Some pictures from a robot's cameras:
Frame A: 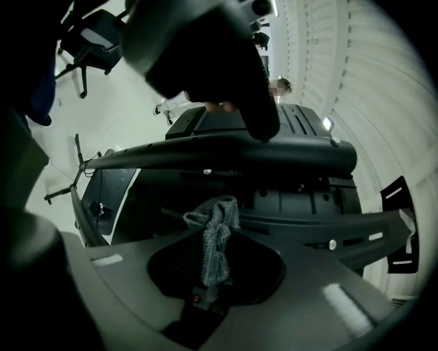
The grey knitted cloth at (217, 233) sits 8.9 centimetres from the camera.
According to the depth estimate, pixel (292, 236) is 10.1 centimetres from the camera.
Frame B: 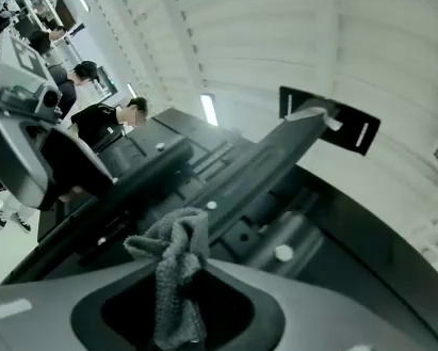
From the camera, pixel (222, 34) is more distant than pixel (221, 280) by 139.2 centimetres.
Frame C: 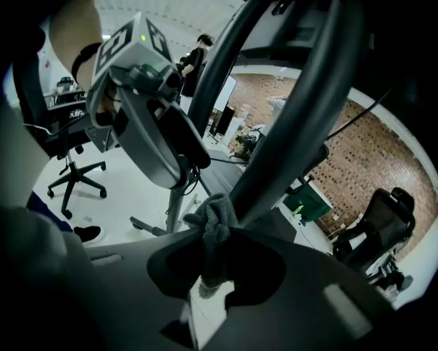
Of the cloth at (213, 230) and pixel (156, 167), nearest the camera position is pixel (156, 167).
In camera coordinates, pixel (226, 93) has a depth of 224.5 centimetres.
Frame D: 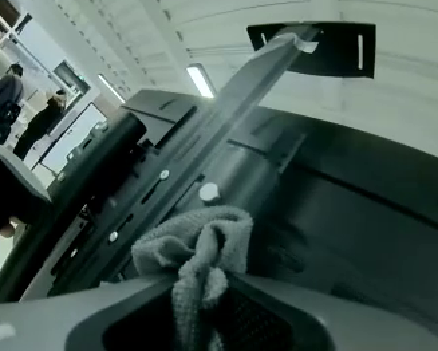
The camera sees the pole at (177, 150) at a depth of 23.2 centimetres.
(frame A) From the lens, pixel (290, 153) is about 10.3 centimetres away.
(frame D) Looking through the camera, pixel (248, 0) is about 125.5 centimetres away.
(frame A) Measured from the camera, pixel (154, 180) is 23.6 centimetres away.
